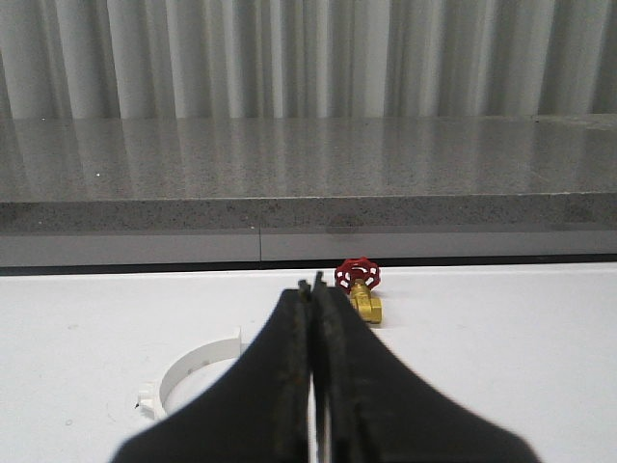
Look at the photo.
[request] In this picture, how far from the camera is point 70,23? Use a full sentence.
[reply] In this image, the depth of point 70,23 is roughly 109cm.
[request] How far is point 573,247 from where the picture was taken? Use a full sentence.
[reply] From where the picture was taken, point 573,247 is about 61cm away.
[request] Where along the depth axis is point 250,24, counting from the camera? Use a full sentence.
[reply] The distance from the camera to point 250,24 is 109cm.
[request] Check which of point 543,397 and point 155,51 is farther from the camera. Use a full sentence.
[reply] Of the pair point 543,397 and point 155,51, the one farther out is point 155,51.
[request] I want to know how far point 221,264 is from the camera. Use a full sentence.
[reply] Measured from the camera, point 221,264 is 61cm away.
